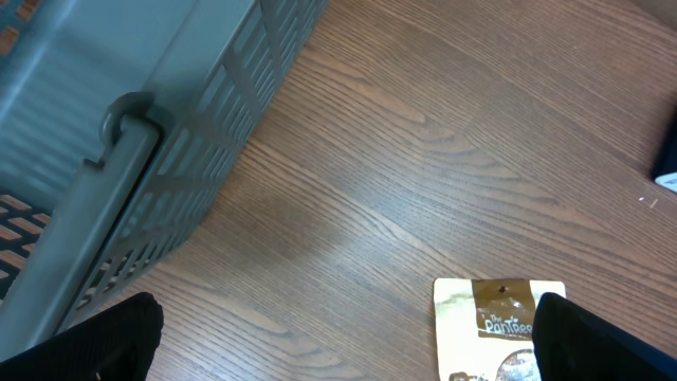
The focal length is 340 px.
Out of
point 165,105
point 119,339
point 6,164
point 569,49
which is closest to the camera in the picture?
point 119,339

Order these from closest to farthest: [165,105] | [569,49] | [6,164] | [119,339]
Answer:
[119,339], [165,105], [6,164], [569,49]

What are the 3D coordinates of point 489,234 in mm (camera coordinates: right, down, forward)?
(172, 49, 396)

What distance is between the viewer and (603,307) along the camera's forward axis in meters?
0.404

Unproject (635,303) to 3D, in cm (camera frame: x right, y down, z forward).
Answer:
(35.3, 13.3, 40.7)

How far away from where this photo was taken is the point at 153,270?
0.369 metres

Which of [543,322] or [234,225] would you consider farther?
[234,225]

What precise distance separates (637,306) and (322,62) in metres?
0.470

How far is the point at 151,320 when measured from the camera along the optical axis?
91mm

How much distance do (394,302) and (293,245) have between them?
0.427 ft

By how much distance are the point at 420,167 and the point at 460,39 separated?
0.158 metres

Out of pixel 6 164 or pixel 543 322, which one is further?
pixel 6 164

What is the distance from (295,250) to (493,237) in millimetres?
227

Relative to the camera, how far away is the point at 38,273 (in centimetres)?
10.1

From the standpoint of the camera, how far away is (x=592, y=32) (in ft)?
1.341

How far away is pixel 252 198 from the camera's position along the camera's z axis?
37.8cm

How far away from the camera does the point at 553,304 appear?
0.086m

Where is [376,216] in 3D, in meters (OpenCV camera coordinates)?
(0.040, 0.027, 0.387)

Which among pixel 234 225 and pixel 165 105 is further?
pixel 234 225

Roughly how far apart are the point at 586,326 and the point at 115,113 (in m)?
0.135

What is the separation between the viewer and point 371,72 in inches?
15.34

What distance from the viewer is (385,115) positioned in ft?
1.279

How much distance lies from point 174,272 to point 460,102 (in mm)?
373
